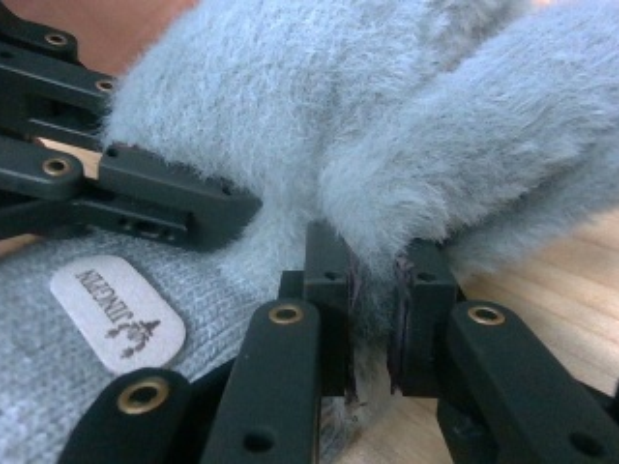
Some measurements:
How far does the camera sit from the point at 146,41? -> Roughly 21 cm.
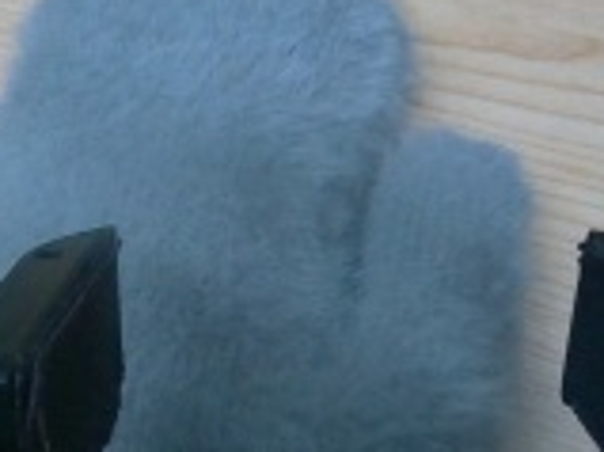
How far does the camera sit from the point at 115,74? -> Roughly 16 cm.
